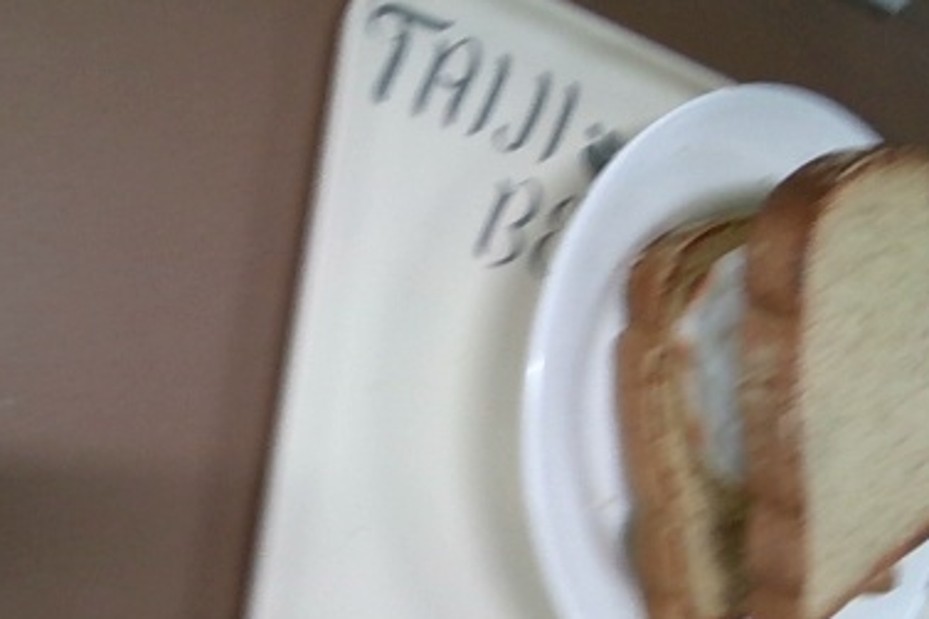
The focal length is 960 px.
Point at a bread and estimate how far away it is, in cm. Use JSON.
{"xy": [846, 388], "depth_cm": 28.9}
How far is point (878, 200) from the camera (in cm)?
28.2
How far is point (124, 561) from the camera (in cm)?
25.0
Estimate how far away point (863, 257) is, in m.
0.282
